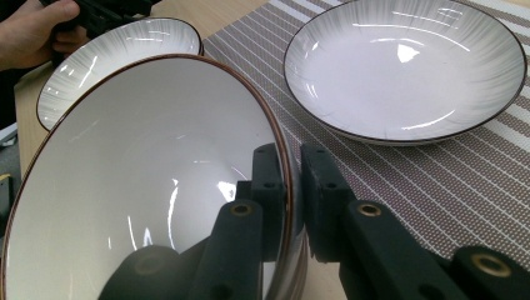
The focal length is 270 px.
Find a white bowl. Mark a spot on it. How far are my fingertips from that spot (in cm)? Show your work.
Where the fingertips would meet: at (285, 165), depth ≈ 11.2 cm
White bowl: at (149, 38), depth ≈ 33.4 cm
Ahead = object depth − fingertip depth = 33.4 − 11.2 = 22.2 cm
Right of the fingertips ≈ -15.1 cm
Down from the fingertips ≈ -14.4 cm
Straight-line distance = √(ahead² + right² + down²) = √(22.2² + (-15.1)² + (-14.4)²) = 30.5 cm
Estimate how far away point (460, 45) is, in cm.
23.9
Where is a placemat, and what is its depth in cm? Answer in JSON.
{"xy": [451, 184], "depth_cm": 18.9}
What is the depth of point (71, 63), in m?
0.319
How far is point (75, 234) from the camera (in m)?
0.147
